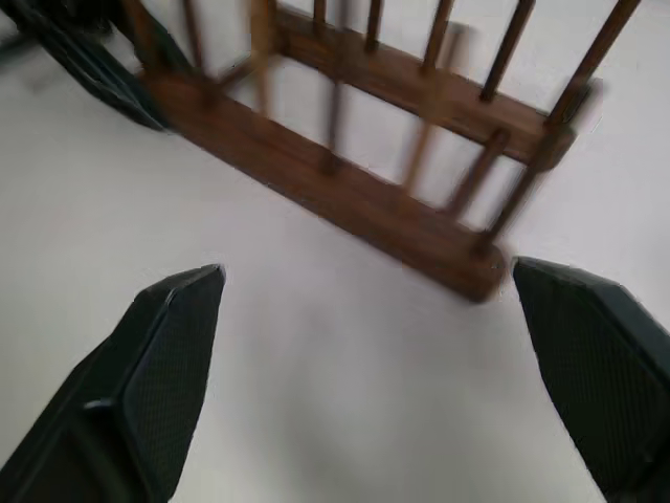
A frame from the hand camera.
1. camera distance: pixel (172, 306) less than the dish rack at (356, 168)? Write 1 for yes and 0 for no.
1
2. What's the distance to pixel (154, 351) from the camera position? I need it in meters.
0.064 meters
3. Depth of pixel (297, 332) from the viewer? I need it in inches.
6.3 inches
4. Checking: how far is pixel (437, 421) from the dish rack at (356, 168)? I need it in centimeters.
11.9 centimeters
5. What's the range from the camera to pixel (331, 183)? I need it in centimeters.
19.3 centimeters
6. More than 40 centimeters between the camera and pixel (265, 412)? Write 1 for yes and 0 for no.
0
